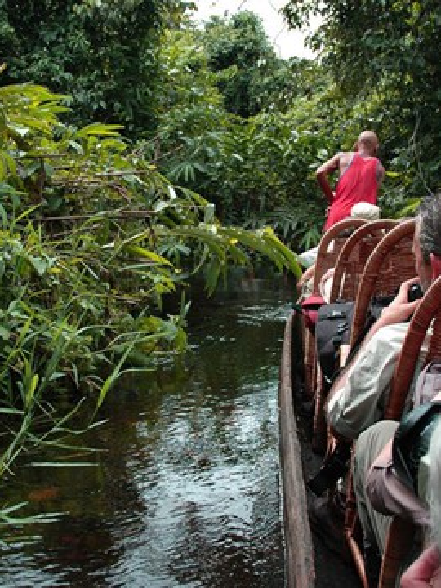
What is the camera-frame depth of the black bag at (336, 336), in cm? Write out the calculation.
Edges: (337, 302), (326, 379)
Real span parallel to the image plane ~ 31.2 cm
Span in pixels = sqrt((337 - 326)**2 + (379 - 302)**2) = 78 px
Focal length ~ 880 px
Depth = focal length * real span / span in pixels = 880 * 31.2 / 78 = 352.0 cm
